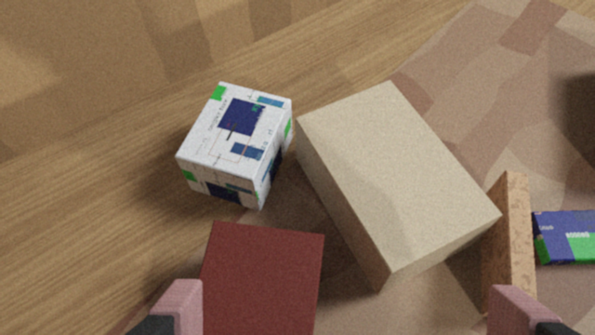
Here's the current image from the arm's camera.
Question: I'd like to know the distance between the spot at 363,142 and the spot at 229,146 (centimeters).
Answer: 7.9 cm

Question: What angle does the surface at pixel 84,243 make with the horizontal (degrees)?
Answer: 0°

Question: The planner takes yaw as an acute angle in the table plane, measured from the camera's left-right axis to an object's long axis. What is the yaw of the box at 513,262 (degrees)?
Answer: 77°

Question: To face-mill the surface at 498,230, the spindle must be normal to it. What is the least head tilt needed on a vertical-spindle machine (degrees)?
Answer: 90°

